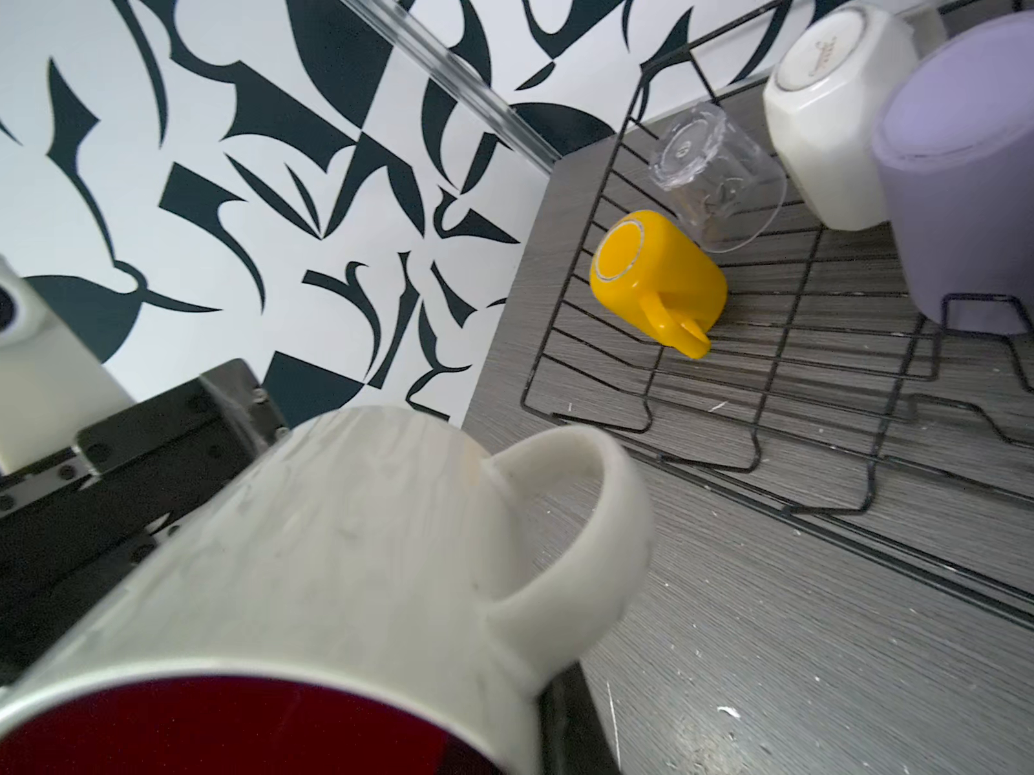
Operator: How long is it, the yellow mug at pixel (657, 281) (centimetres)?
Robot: 11.3 centimetres.
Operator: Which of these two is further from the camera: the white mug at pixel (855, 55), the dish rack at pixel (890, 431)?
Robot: The dish rack.
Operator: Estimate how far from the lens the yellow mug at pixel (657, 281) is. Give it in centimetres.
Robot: 32.7 centimetres.
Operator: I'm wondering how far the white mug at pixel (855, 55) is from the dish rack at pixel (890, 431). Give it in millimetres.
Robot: 204 millimetres.
